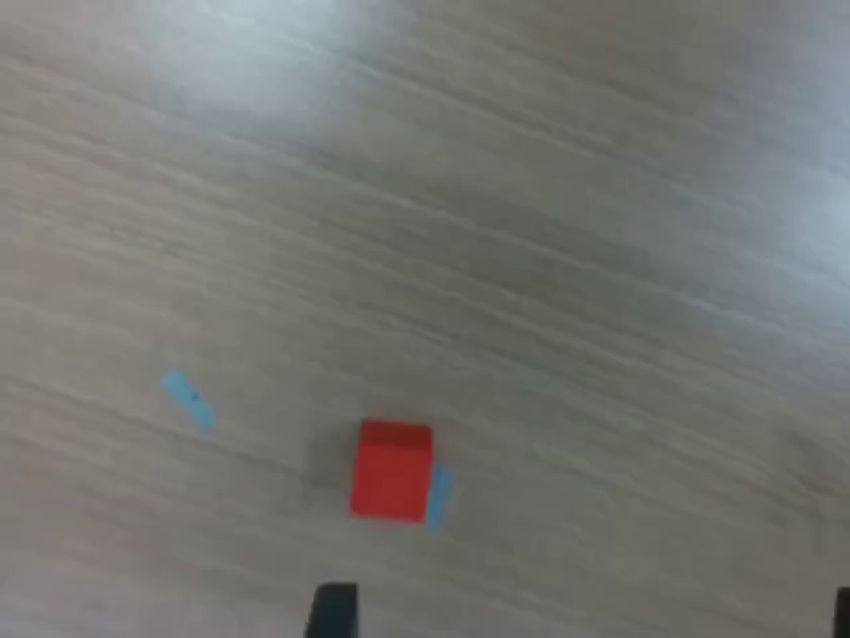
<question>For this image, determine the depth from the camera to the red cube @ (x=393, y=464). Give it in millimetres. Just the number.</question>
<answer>267</answer>
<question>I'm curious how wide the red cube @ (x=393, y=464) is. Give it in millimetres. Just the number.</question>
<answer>25</answer>
